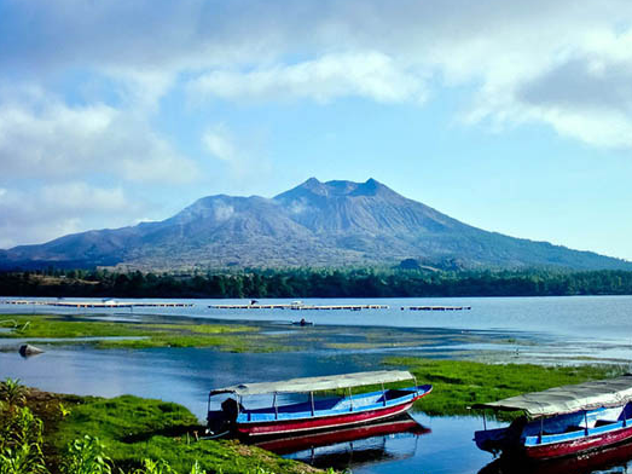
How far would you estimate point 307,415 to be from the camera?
31.0m

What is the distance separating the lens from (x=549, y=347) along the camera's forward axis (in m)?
73.8

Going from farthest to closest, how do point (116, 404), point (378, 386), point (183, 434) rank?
point (378, 386) > point (116, 404) > point (183, 434)

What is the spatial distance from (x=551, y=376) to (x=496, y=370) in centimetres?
428

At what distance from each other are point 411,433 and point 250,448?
8638 mm

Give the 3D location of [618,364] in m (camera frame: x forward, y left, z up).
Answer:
(55.47, -24.10, -10.20)

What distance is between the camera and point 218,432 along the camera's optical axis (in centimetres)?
2877

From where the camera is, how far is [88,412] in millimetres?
31311

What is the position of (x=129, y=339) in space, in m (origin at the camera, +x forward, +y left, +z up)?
(76.42, 21.18, -11.64)

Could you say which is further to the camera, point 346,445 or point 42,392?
point 42,392

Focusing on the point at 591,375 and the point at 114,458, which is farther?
the point at 591,375

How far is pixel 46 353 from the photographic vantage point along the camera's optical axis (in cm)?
5996

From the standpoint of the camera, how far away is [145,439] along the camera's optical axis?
2699 cm

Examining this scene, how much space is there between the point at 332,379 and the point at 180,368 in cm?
2224

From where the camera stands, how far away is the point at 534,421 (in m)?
29.0

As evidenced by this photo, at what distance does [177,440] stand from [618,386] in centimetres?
2087

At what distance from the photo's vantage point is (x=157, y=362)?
56.0 m

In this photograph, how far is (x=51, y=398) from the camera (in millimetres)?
35241

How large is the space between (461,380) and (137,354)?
98.8ft

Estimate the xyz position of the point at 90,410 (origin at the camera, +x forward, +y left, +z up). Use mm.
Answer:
(31946, 10776, -8278)

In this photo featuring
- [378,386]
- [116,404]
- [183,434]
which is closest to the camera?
[183,434]

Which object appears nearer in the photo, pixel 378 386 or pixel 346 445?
pixel 346 445

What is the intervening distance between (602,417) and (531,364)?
958 inches
